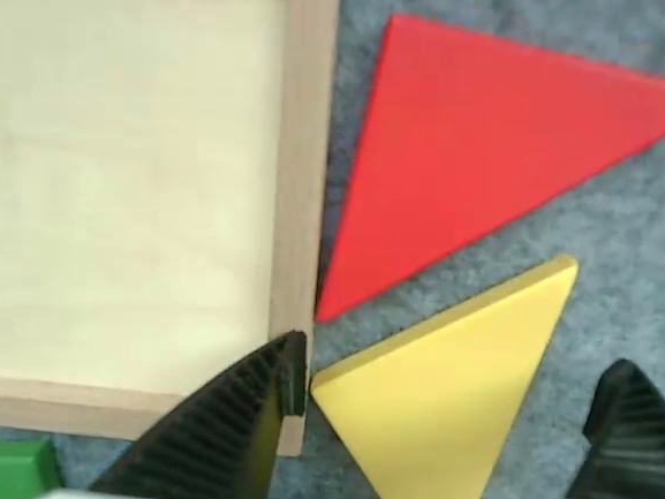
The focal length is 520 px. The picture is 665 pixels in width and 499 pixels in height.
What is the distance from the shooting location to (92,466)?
148 mm

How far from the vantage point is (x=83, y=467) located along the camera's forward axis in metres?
0.148

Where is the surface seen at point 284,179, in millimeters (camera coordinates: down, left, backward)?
(-15, 10, -111)

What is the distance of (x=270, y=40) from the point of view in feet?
0.351

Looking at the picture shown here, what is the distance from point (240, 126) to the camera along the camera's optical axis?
0.112 meters

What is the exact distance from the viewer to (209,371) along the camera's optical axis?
5.19 inches

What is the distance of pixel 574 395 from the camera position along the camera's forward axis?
0.132 metres

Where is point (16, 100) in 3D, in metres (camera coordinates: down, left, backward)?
(-0.033, 0.069, -0.116)

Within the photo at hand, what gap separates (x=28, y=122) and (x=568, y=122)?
11.5 centimetres

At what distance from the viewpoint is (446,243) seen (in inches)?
4.40

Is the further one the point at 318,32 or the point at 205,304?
the point at 205,304

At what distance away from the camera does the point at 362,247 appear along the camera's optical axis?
0.114m

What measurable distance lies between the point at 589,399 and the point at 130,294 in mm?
118

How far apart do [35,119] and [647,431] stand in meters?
0.136

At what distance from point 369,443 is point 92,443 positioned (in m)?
0.078

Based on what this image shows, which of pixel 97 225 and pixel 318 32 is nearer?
pixel 318 32

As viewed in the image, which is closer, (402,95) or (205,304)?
(402,95)

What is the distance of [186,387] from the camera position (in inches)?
5.26

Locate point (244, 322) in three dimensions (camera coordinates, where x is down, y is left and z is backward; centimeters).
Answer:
(1.8, 2.1, -12.7)

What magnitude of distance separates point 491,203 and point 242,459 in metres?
0.069

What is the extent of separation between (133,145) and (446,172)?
2.70 inches
